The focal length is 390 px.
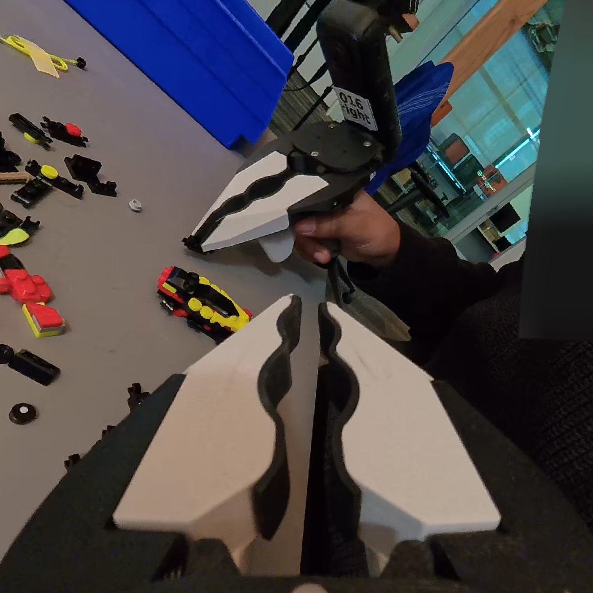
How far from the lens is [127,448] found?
0.248ft

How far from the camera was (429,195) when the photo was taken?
178.6 centimetres

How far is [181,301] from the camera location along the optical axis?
23.5 centimetres

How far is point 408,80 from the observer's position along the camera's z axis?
1.731m

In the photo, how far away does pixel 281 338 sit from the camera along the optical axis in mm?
109

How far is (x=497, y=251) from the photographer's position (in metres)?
4.684

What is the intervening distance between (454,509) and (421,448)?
13 mm

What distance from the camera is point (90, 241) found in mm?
236

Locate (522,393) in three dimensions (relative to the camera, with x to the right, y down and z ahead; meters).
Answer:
(0.137, 0.060, 0.224)

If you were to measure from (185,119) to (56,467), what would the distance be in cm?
39.2

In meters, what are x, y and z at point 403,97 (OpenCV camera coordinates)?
(0.440, -0.777, 1.670)

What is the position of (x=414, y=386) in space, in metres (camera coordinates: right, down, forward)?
(0.028, 0.022, 0.089)

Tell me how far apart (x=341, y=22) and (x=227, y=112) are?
0.218m

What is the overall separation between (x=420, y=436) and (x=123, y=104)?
1.282 ft

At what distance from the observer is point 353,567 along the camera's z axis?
18.7 centimetres

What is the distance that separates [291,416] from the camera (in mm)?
256
